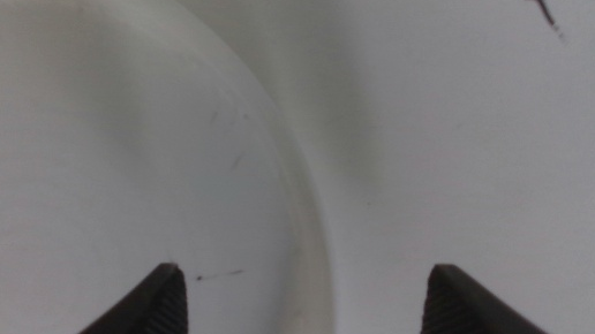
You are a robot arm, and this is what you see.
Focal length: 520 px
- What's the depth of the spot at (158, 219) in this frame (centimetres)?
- 15.9 cm
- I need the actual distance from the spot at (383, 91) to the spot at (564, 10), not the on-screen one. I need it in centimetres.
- 5.1 cm
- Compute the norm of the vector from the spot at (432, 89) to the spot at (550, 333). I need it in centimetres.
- 7.7 cm
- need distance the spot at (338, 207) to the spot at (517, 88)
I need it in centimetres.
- 5.9 cm
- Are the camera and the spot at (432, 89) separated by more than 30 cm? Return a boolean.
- False
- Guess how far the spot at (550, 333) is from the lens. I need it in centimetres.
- 15.1 cm
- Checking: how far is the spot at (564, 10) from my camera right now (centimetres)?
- 14.0 cm
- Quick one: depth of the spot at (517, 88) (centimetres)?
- 14.4 cm
